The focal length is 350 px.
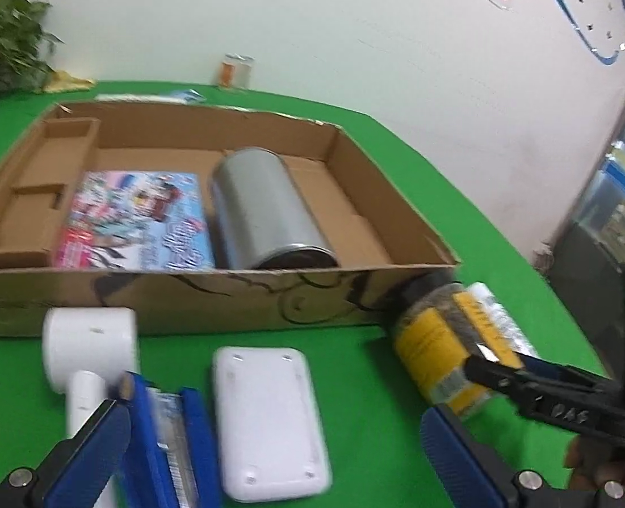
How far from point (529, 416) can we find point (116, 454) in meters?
0.206

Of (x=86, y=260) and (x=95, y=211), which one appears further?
(x=95, y=211)

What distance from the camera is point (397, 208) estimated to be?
1.353ft

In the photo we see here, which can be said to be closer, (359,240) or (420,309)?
(420,309)

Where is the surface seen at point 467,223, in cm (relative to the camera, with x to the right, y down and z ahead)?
(29.7, -6.5, 62.5)

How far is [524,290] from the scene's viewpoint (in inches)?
19.59

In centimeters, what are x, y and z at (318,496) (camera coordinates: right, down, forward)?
(0.8, 15.4, 18.5)

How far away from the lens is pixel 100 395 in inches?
6.24

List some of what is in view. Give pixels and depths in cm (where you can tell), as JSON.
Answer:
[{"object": "small glass jar", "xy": [238, 70]}, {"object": "colourful booklet", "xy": [135, 220], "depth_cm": 27.8}, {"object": "white handheld fan", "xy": [90, 345], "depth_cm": 16.3}, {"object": "silver can", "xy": [266, 209], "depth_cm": 26.5}, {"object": "blue pen box", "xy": [170, 475], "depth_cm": 13.3}]

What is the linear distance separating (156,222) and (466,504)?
0.965 ft

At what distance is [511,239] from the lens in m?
1.925

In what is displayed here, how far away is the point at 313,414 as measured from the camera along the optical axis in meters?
0.209

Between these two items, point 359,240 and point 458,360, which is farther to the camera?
point 359,240

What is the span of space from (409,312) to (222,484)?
0.194 m

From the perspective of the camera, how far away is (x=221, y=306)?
0.776 feet

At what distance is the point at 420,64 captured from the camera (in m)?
1.070

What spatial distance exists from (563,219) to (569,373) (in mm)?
2377

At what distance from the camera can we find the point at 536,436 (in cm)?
27.3
